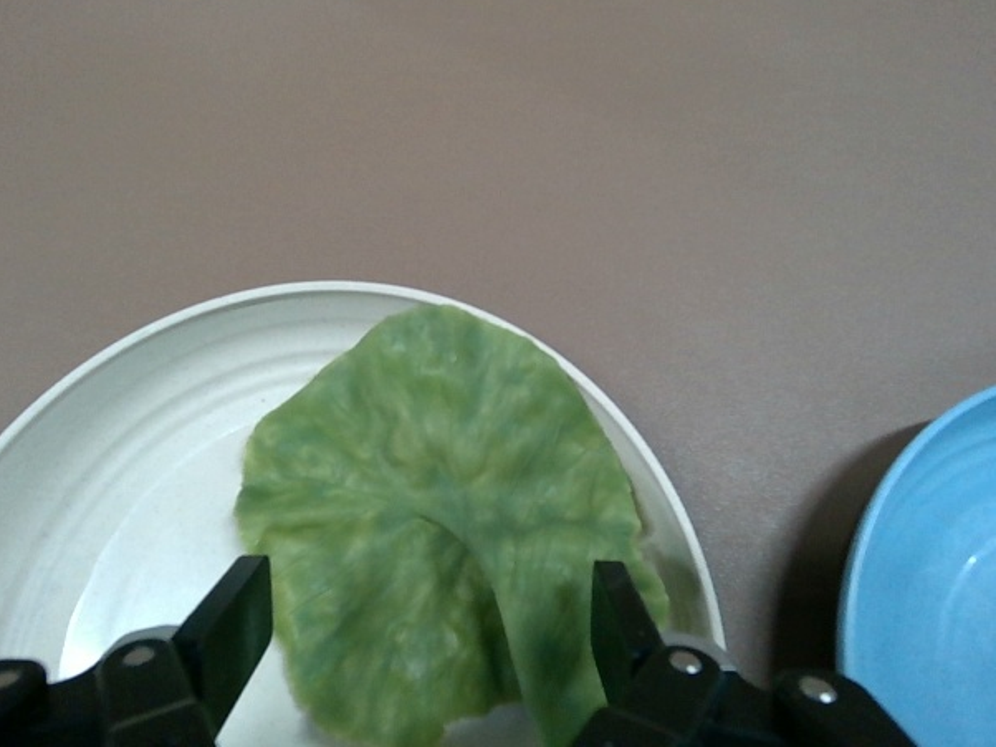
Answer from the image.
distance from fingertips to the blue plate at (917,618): 13.5 cm
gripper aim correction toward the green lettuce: right by 0.1 cm and up by 2.4 cm
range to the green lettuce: 17.5 cm
